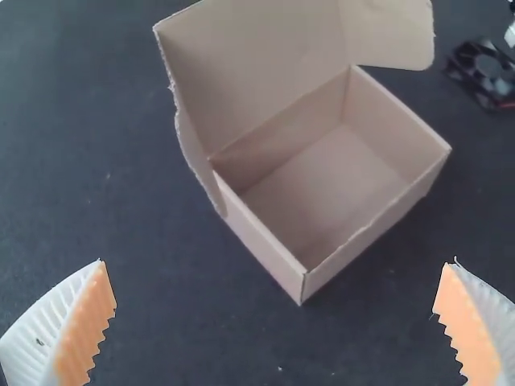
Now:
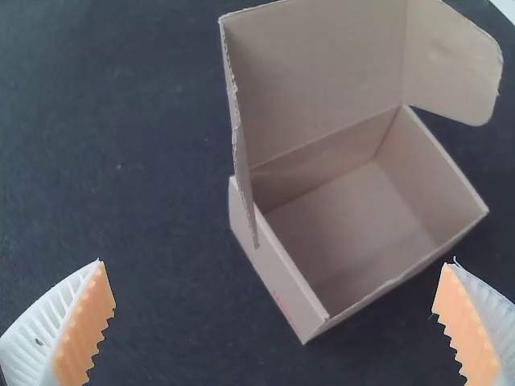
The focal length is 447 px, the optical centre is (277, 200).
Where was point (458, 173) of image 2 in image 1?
[415, 118]
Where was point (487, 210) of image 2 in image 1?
[449, 147]
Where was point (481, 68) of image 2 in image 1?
[413, 15]
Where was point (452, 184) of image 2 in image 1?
[412, 130]
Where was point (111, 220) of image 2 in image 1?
[108, 225]
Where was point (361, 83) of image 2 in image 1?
[303, 54]
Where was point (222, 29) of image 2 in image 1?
[157, 36]
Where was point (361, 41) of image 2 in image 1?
[292, 16]
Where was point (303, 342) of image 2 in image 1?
[299, 304]
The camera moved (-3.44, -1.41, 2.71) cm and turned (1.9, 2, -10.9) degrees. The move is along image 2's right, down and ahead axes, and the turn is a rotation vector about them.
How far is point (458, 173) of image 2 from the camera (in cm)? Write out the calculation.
Match in image 1: (415, 118)
Lens distortion: too large to triangulate
Depth by eye ~ 34.8 cm
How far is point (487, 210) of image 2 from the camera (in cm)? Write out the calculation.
Match in image 1: (449, 147)
Lens distortion: too large to triangulate
Depth by eye ~ 33.5 cm
